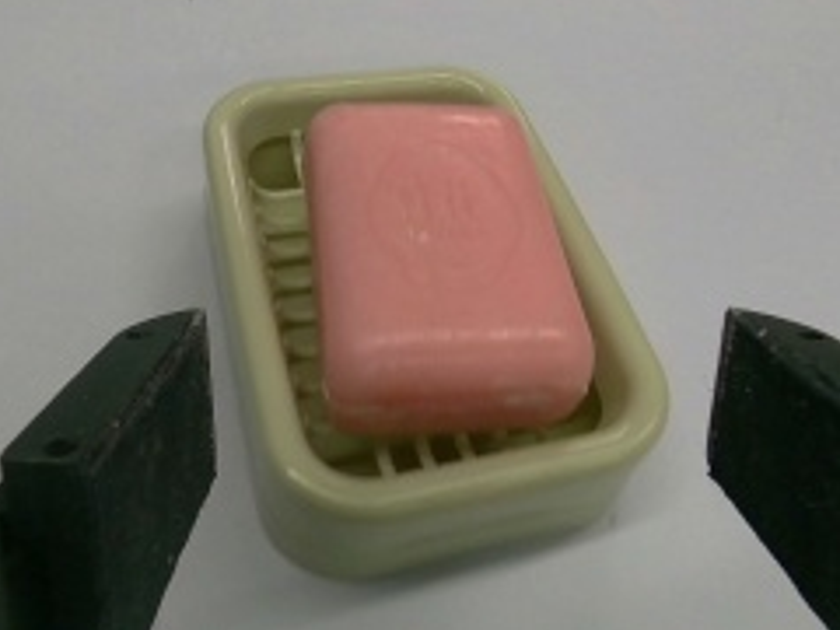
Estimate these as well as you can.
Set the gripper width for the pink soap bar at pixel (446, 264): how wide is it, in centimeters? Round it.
5 centimeters
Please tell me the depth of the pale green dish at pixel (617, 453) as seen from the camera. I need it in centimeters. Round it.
15 centimeters
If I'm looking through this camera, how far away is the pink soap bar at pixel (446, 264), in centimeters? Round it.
15 centimeters
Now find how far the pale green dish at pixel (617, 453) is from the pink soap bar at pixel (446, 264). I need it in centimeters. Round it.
5 centimeters
